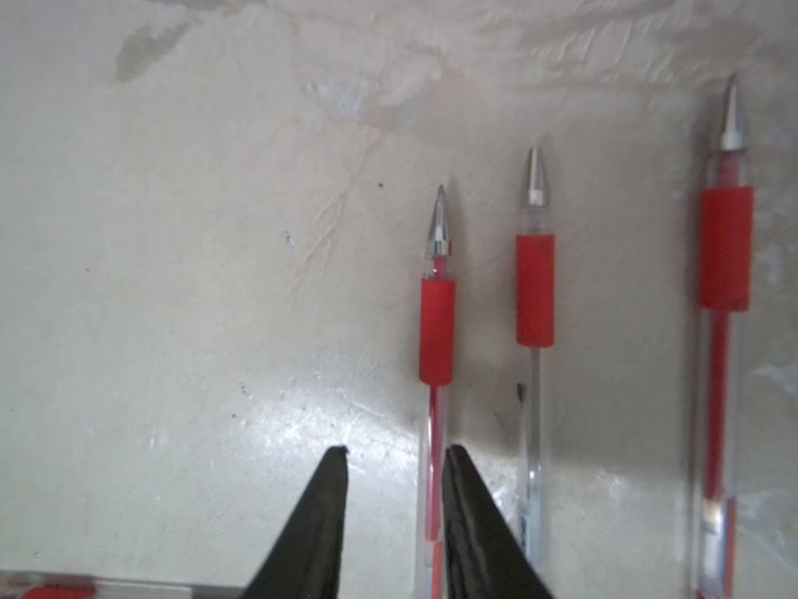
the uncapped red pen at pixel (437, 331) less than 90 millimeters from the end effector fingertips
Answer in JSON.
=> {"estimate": true}
